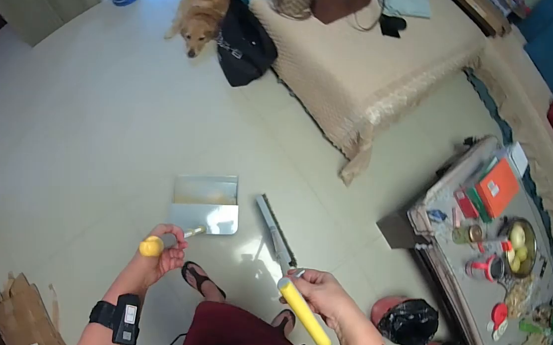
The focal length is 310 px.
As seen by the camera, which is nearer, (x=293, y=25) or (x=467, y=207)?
(x=467, y=207)

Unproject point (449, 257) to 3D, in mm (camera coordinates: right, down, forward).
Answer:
(649, 280, 967)

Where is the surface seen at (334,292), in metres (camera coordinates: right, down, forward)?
(0.087, 0.169, 0.414)

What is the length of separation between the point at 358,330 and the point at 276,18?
124.8 centimetres

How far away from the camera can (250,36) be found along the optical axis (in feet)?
4.37

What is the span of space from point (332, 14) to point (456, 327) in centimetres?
146.5

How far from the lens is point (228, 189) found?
3.910 ft

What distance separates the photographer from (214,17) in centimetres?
151.9

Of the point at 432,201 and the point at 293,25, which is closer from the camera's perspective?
the point at 432,201

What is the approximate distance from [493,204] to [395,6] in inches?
37.43

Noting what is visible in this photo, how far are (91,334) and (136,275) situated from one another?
123 millimetres

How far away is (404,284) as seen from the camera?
1.26 metres

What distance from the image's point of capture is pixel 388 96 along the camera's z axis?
1.13 meters

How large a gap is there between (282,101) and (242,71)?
24.2cm

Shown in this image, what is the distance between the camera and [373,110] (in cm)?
113.7

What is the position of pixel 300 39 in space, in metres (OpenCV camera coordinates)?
(0.116, -0.571, 1.222)

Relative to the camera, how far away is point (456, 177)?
3.472ft

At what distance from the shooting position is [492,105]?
5.081 ft

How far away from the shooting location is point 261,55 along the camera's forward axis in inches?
53.77

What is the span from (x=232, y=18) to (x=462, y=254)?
1.39 m
